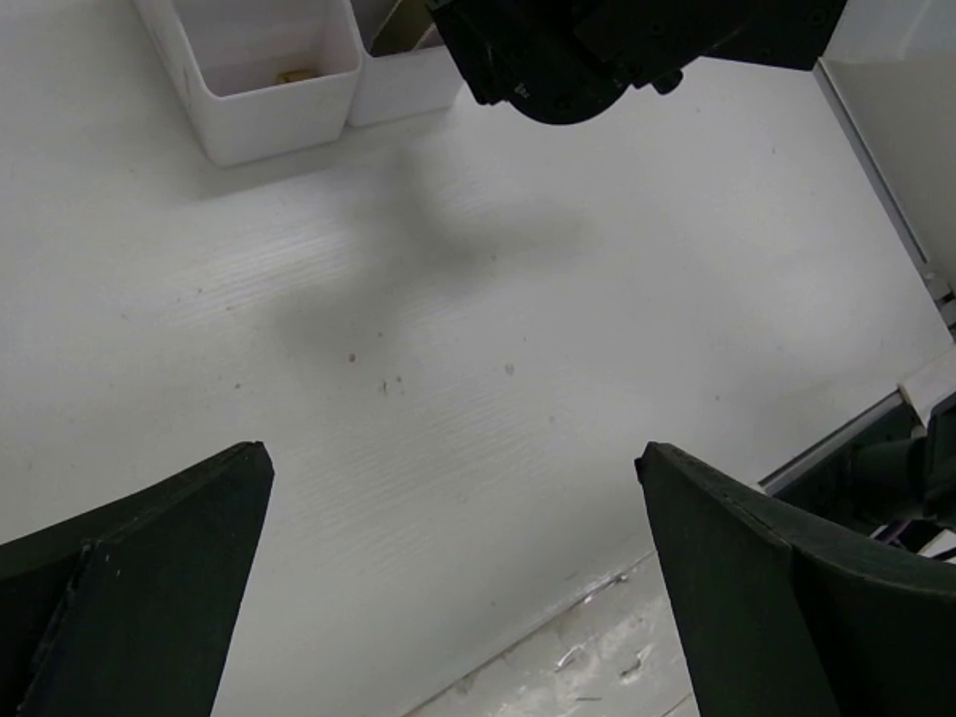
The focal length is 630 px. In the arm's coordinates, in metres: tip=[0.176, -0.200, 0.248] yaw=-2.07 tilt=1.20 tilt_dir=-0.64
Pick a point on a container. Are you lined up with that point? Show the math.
Container: pixel (225, 48)
Going straight down, the gripper lands at: (328, 525)
Error right in the image: about -0.084 m
Error up in the image: about 0.267 m
Image right, in the arm's axes = (cos(yaw), sin(yaw)) = (cos(-2.07), sin(-2.07)) = (-0.479, -0.878)
Image up, in the arm's axes = (-sin(yaw), cos(yaw)) = (0.878, -0.479)
Move = error right * image right + error up * image up = -0.084 * (-0.479, -0.878) + 0.267 * (0.878, -0.479) = (0.275, -0.054) m
New position = tip + move = (0.176, -0.200) + (0.275, -0.054) = (0.451, -0.254) m
Distance to move = sqrt(0.275^2 + (-0.054)^2) = 0.280 m
Lined up (within 0.02 m)? 0.280 >= 0.02, so no
